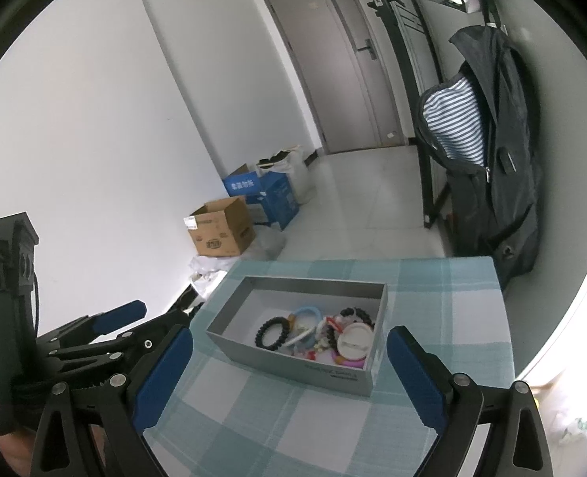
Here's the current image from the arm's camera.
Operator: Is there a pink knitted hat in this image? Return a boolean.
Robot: false
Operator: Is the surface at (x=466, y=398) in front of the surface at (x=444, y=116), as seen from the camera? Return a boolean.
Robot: true
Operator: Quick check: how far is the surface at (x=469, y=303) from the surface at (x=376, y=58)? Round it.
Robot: 228 centimetres
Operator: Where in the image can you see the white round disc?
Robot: (x=358, y=342)
